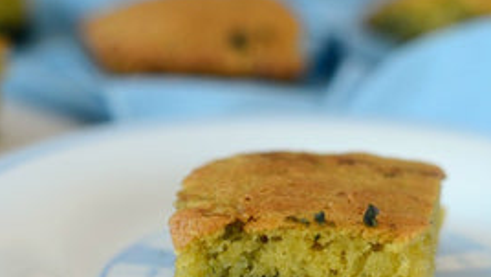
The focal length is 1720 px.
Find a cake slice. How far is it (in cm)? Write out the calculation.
Pixel: (305, 239)
Endpoints: (176, 254), (440, 222)
Size in pixels = sqrt((440 - 176)**2 + (254 - 222)**2) = 266 px
Physical size ~ 5.4 cm
Distance from the camera = focal length * physical size / size in pixels = 1720 * 5.4 / 266 = 34.9 cm
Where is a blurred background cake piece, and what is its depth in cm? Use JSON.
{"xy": [490, 2], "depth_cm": 54.3}
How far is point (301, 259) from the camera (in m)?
0.346
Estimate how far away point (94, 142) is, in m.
0.413
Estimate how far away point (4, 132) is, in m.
0.489
